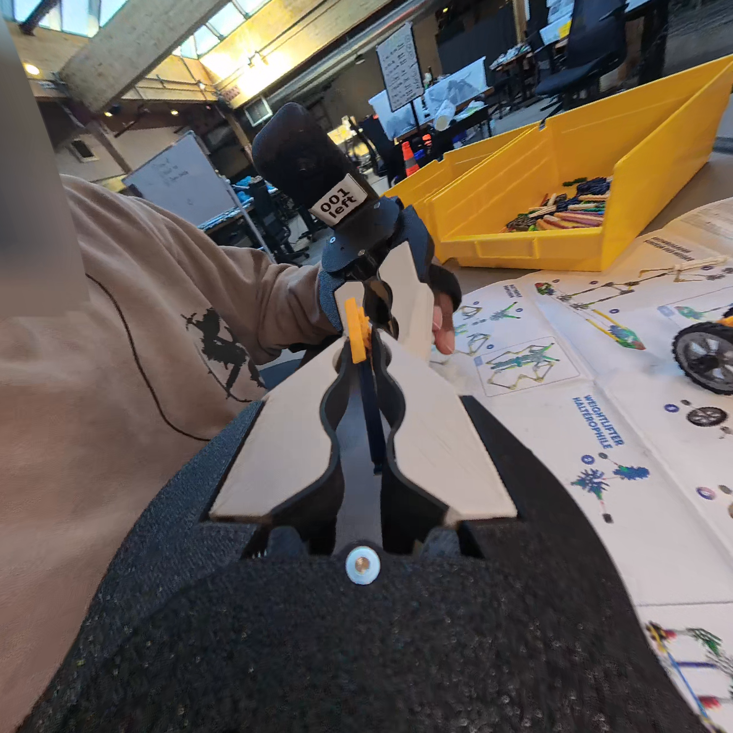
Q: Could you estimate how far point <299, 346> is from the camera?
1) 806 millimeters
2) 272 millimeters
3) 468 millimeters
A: 3)
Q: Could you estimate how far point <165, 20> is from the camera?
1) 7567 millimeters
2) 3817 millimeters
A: 2)
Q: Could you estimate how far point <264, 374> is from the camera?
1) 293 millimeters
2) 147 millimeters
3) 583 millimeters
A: 3)
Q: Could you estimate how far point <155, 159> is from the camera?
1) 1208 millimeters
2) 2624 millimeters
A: 2)
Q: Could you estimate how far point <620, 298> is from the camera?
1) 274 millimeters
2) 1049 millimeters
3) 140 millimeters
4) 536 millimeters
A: 1)
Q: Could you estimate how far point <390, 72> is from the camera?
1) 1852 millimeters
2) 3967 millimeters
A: 1)
